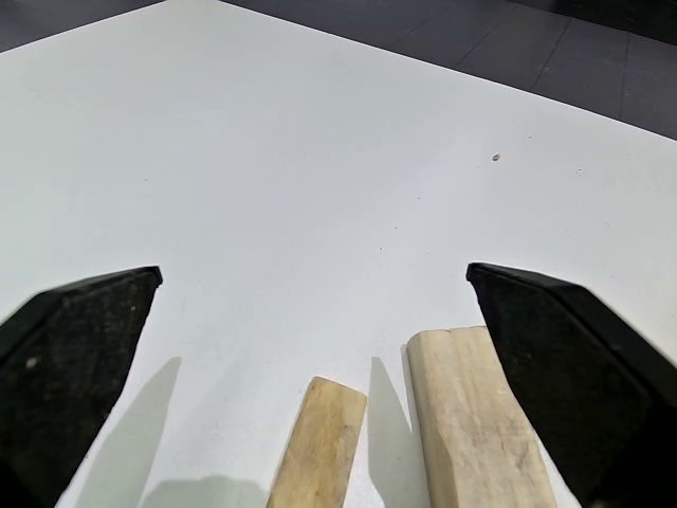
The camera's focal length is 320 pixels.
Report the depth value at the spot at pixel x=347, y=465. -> 12 centimetres
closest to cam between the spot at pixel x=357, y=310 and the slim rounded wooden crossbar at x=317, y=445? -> the slim rounded wooden crossbar at x=317, y=445
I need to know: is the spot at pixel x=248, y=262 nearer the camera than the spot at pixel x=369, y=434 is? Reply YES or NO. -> NO
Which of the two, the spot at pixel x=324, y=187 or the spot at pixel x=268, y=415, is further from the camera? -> the spot at pixel x=324, y=187
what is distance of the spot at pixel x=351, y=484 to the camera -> 12 centimetres
